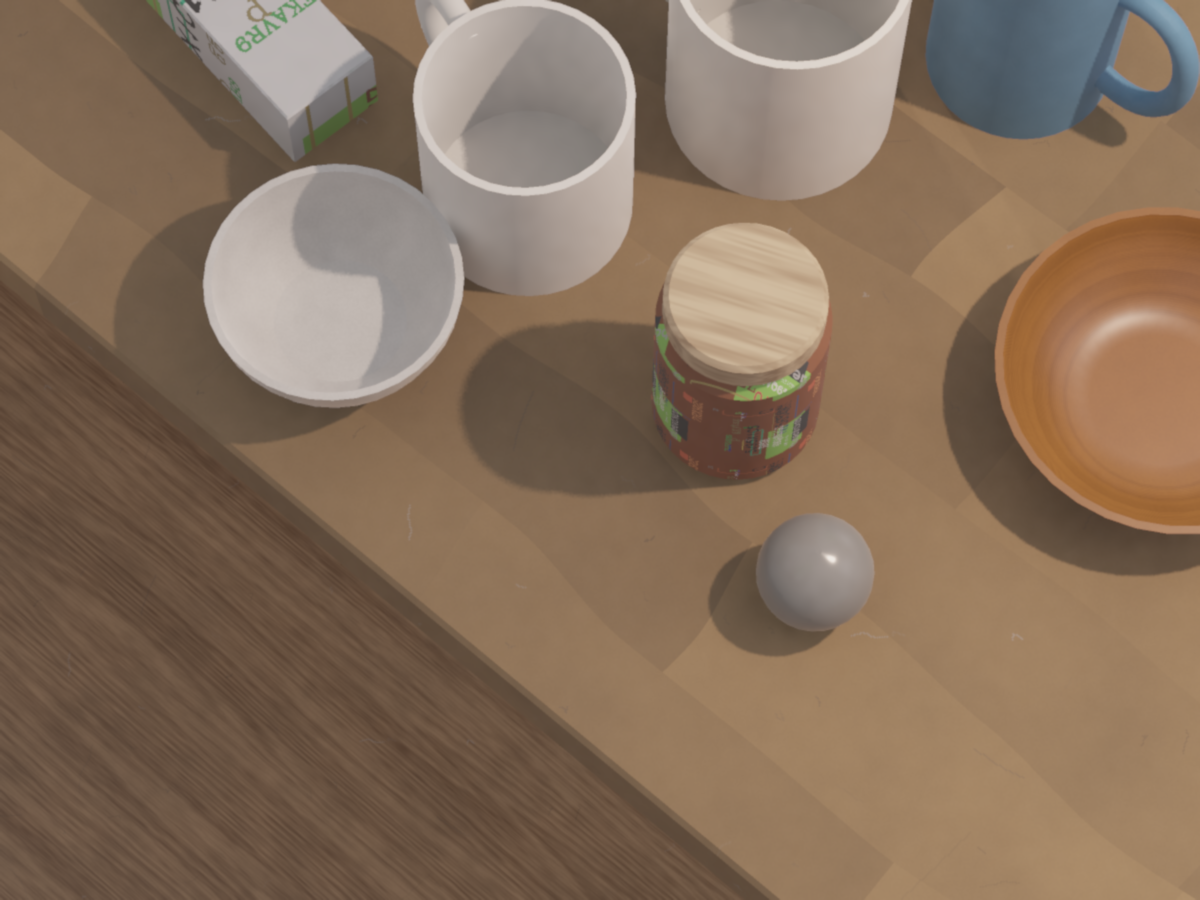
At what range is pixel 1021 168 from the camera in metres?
1.32

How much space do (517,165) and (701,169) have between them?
0.234 feet

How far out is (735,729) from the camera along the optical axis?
1.23 metres

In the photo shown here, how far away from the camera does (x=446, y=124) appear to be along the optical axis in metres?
1.30

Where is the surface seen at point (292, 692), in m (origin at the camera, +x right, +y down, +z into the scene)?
(-0.190, 0.150, 2.099)

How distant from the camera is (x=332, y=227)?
50.93 inches

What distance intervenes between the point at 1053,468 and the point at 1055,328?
2.48 inches

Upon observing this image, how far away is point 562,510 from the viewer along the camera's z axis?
1.26 metres

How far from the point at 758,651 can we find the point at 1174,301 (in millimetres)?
211

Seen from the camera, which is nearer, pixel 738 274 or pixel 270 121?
pixel 738 274

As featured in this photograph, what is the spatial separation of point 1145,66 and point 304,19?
32.9 cm

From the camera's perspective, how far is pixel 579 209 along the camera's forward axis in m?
1.24

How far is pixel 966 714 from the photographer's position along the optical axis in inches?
48.65

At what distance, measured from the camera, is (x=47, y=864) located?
2.06 meters

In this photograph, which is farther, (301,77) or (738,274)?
(301,77)

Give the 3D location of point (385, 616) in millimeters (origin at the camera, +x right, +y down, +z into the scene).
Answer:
(-134, 104, 2118)
